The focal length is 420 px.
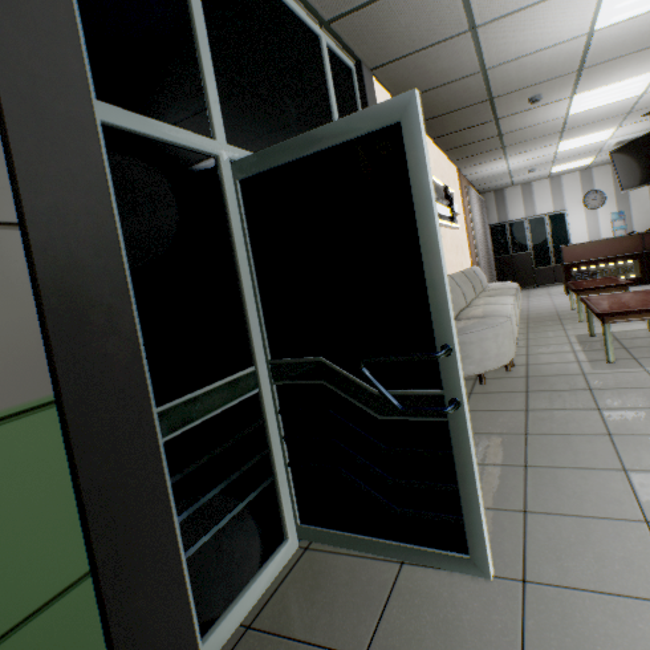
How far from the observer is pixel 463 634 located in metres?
1.57

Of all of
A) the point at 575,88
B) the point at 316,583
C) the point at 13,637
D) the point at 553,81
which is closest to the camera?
the point at 13,637

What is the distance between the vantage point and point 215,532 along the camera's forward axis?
1.75m

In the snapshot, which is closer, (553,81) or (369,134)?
(369,134)

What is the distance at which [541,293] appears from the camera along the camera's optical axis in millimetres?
11549

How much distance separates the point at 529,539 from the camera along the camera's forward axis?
1999mm

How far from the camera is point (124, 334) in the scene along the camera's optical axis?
138 centimetres

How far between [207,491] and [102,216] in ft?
3.66

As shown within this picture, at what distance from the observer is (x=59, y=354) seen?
119cm

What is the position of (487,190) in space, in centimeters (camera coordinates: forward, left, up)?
(1329, -513, 429)

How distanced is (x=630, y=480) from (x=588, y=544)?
25.4 inches

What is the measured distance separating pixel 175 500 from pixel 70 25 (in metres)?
1.65

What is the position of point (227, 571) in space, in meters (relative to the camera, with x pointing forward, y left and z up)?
(1.79, 0.40, -1.01)

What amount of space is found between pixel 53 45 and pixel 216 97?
2.76 feet

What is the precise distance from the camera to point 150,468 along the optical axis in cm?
143

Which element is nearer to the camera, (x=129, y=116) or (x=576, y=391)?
(x=129, y=116)

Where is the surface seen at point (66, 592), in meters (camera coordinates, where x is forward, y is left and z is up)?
(1.19, 0.70, -0.72)

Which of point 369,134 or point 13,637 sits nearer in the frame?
point 13,637

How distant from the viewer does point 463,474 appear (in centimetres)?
176

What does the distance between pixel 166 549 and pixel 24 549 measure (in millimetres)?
465

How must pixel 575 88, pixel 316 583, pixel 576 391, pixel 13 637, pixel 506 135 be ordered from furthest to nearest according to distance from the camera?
1. pixel 506 135
2. pixel 575 88
3. pixel 576 391
4. pixel 316 583
5. pixel 13 637

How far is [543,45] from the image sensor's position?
13.7ft

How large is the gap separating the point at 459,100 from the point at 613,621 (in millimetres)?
5435
